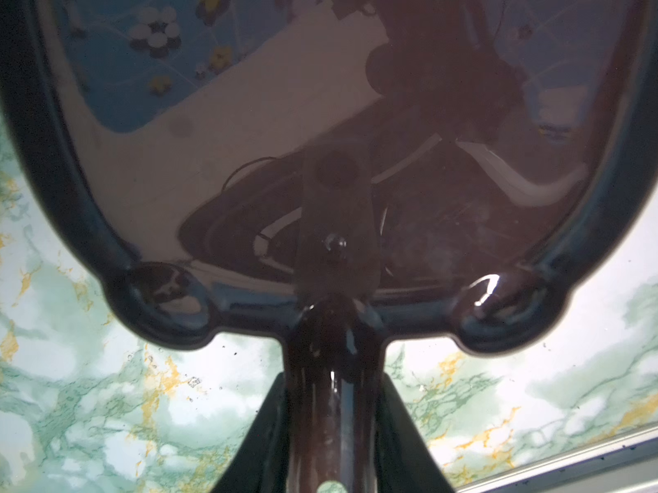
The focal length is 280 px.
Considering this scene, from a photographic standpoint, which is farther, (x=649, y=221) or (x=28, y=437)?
(x=28, y=437)

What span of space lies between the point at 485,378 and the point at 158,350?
195 millimetres

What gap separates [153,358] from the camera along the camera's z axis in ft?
0.583

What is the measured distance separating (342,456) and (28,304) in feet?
0.701

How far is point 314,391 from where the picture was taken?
0.075m

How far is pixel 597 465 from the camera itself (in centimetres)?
19.5

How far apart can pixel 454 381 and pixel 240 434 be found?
14.4 cm

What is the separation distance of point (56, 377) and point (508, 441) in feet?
0.970

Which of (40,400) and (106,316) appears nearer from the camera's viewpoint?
(106,316)

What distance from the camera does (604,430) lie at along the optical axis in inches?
6.54

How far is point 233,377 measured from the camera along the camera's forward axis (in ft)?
0.584

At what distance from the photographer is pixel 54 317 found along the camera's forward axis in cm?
17.2

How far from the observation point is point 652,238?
12.3cm

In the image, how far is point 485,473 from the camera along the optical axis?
18.8 centimetres

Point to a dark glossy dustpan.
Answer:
(304, 127)

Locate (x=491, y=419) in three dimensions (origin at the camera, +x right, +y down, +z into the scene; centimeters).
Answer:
(9.7, 9.7, 17.1)

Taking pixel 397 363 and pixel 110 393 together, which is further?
pixel 110 393

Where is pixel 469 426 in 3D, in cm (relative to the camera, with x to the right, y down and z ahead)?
(8.6, 10.2, 17.5)
